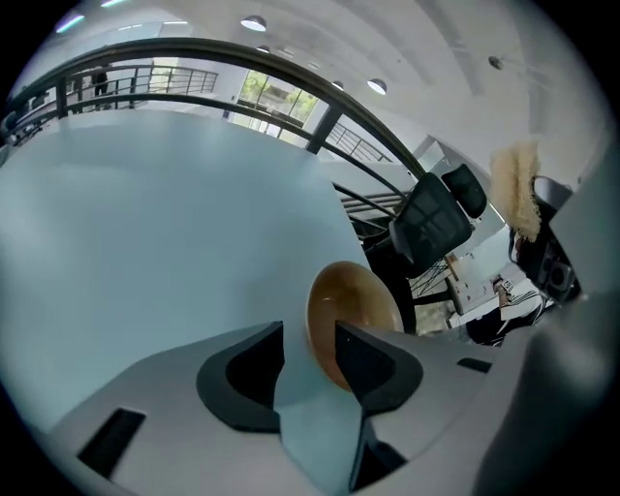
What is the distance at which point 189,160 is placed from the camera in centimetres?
19.4

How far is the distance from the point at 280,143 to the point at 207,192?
0.36 meters

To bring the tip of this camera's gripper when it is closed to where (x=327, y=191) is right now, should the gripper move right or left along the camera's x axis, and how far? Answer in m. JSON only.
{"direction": "right", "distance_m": 0.045}

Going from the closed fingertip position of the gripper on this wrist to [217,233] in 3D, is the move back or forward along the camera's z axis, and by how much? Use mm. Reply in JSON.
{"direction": "forward", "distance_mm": 45}

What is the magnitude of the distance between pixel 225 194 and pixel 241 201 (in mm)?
28

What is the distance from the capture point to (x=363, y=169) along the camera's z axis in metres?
0.75

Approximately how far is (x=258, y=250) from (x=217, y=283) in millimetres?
61

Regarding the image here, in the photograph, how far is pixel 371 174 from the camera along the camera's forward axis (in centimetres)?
78.8

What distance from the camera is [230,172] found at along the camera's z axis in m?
0.23

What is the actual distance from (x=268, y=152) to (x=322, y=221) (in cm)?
25.2

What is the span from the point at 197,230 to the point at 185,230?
13 mm

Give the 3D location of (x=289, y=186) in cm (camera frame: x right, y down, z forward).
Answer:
(-3.7, -12.7, 28.5)

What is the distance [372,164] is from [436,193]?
2.04 meters

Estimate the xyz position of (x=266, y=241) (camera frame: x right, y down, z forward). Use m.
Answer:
(-0.052, -0.009, 0.185)

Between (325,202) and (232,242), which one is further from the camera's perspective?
(325,202)

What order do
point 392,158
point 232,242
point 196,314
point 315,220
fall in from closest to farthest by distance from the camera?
1. point 196,314
2. point 232,242
3. point 315,220
4. point 392,158

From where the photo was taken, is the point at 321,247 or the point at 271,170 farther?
the point at 271,170

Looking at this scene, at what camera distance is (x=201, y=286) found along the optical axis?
117mm

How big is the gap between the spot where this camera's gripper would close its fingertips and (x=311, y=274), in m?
0.08

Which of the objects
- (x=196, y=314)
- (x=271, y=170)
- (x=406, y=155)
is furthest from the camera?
(x=406, y=155)

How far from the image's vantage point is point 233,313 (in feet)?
0.39

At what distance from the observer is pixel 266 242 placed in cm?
18.4

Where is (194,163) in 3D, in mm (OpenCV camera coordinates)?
(-197, -149, 196)

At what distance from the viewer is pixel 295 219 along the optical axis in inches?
9.30

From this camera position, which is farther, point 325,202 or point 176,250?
point 325,202

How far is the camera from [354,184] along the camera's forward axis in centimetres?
255.8

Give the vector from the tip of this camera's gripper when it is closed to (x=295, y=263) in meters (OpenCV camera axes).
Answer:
(-0.022, -0.033, 0.076)
